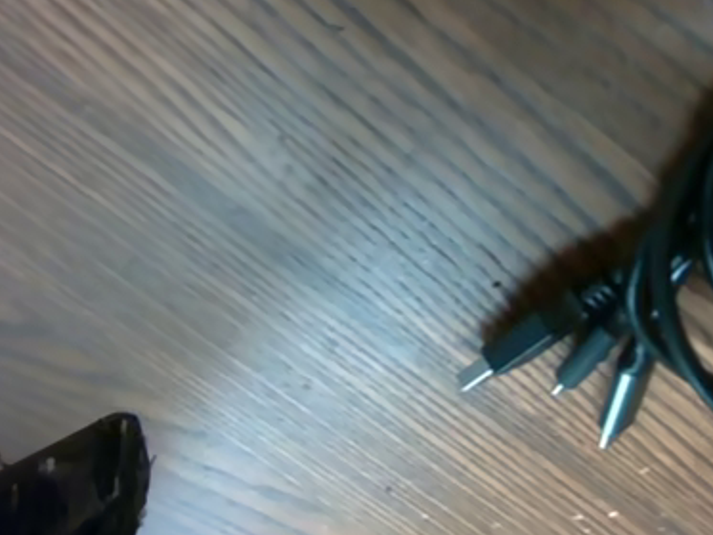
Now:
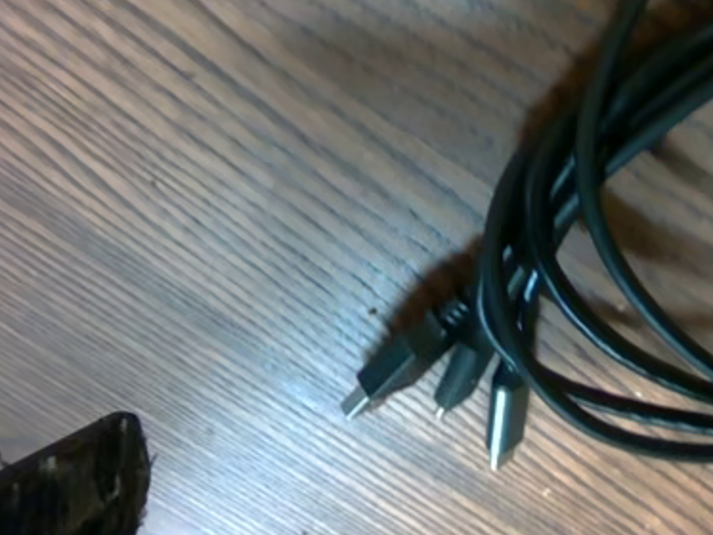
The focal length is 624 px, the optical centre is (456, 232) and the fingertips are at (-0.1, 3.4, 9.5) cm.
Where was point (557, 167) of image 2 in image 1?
out of view
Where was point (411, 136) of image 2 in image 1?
[571, 110]
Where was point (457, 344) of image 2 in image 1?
[596, 329]
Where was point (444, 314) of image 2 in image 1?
[586, 296]
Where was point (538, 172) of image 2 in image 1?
out of view
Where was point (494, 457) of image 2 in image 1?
[604, 437]
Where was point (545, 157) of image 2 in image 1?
out of view
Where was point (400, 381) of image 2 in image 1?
[524, 359]
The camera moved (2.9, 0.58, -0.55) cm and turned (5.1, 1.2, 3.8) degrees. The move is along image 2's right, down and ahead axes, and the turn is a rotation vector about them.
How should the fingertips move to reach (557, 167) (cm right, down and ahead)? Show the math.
Same point in image 1: out of view, so can't triangulate
Depth by eye ≈ 12.5 cm
Right of the camera = (x - centre x) · depth / focal length = (557 - 456) · 12.5 / 624 = 2.0 cm
Down from the camera = (y - centre y) · depth / focal length = (167 - 232) · 12.5 / 624 = -1.3 cm
Offset = (right, down, depth) - fingertips = (2.0, -1.3, 12.5) - (-0.1, 3.4, 9.5) = (2.1, -4.7, 3.0) cm
Between the fingers? no
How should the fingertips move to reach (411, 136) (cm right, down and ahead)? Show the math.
Same point in image 1: (571, 110)
Lens distortion: small
Corrected for the turn = (571, 110) rotated by (-5.1, -1.2, -3.8) degrees = (550, 160)
Parallax in x = 550 - 411 = 139 px
Pixels from centre = 550 - 456 = 94 px
Depth = (focal length · move right - pixels from centre · move ahead) / parallax = (624 · 2.9 - 94 · (-0.55)) / 139 = (1809.6 - (-51.7)) / 139 = 1861.3 / 139 = 13.4 cm
Right of the camera = (x - centre x) · depth / focal length = (411 - 456) · 13.4 / 624 = -1.0 cm
Down from the camera = (y - centre y) · depth / focal length = (136 - 232) · 13.4 / 624 = -2.1 cm
Offset = (right, down, depth) - fingertips = (-1.0, -2.1, 13.4) - (-0.1, 3.4, 9.5) = (-0.9, -5.5, 3.9) cm
Between the fingers? no
